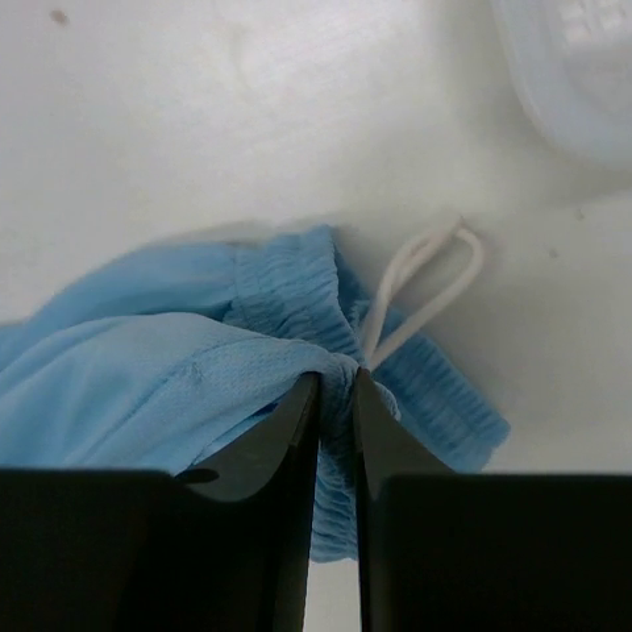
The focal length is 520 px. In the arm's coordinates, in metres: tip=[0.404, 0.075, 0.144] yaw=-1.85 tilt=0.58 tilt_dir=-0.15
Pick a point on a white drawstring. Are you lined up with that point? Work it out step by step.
White drawstring: at (414, 256)
Where the gripper would land: (340, 374)
Error right in the picture ≈ 0.023 m
Error up in the picture ≈ 0.014 m
Picture right, in the arm's axes = (cos(yaw), sin(yaw)) = (cos(-1.85), sin(-1.85)) = (-0.276, -0.961)
Picture up, in the arm's axes = (-sin(yaw), cos(yaw)) = (0.961, -0.276)
Move = error right × picture right + error up × picture up = 0.023 × (-0.276, -0.961) + 0.014 × (0.961, -0.276) = (0.007, -0.026) m
Target = tip + move = (0.404, 0.075) + (0.007, -0.026) = (0.411, 0.049) m
Distance to move = √(0.007² + (-0.026)²) = 0.027 m
Lined up (within 0.02 m)? 0.027 ≥ 0.02, so no
